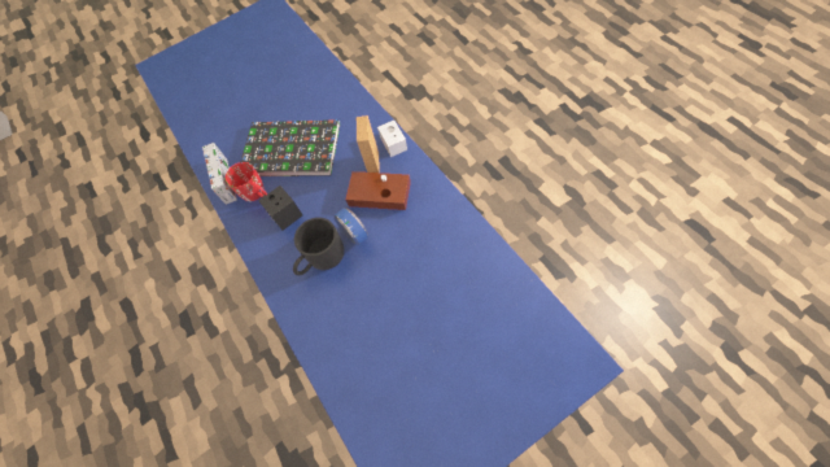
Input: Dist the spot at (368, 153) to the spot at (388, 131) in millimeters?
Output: ~126 mm.
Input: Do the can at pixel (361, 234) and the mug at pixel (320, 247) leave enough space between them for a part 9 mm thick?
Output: Yes.
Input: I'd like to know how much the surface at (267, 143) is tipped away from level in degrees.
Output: ~0 degrees.
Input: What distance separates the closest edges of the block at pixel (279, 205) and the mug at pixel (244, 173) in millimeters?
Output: ~24 mm.
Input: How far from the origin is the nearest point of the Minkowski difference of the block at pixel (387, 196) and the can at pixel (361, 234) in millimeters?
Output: ~37 mm.
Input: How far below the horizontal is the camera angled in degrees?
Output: ~62 degrees.
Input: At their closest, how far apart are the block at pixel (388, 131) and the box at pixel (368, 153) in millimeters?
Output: ~22 mm.
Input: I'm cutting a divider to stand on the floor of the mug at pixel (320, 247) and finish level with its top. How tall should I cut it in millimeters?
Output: ~76 mm.
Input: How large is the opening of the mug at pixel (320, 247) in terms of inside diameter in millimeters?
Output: ~83 mm.
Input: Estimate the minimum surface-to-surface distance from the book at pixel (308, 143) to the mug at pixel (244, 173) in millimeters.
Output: ~13 mm.
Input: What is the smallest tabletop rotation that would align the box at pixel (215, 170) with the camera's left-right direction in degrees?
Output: ~68 degrees.
